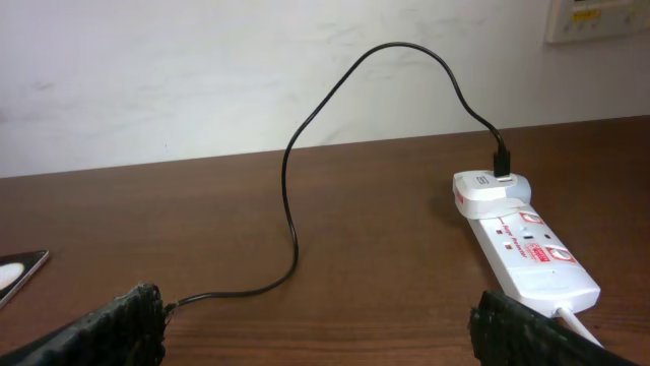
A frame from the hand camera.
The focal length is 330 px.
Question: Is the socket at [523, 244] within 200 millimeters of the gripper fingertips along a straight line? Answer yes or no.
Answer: no

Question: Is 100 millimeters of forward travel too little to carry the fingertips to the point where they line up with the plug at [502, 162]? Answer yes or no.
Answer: yes

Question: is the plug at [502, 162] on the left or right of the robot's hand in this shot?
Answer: right

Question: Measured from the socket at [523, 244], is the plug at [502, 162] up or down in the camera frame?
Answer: up

